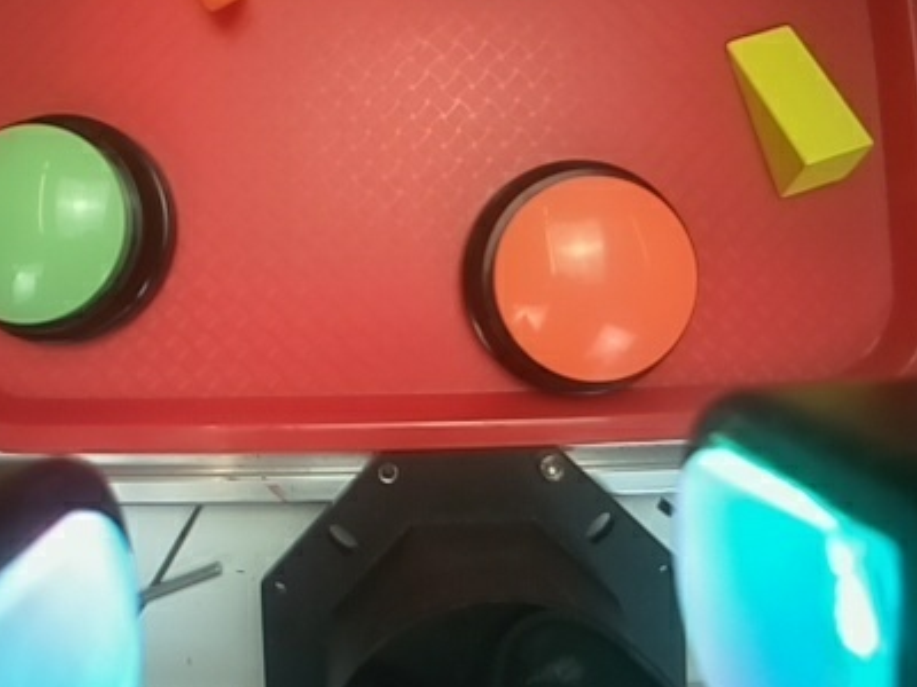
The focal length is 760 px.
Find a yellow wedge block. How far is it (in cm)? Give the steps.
Pixel: (796, 111)
Edges: (773, 27), (830, 184)
Span in pixels = sqrt((830 - 773)^2 + (184 - 27)^2) = 167 px
True span: about 6.9 cm
Distance = focal length * true span / span in pixels = 760 * 6.9 / 167 = 31.4 cm
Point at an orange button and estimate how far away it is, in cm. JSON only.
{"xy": [592, 275], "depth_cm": 26.1}
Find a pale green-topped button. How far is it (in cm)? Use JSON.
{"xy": [44, 230], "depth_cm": 26.1}
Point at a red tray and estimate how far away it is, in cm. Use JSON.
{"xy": [335, 367], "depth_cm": 30.1}
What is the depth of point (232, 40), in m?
0.31
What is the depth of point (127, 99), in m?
0.31
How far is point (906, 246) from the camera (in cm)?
30.4
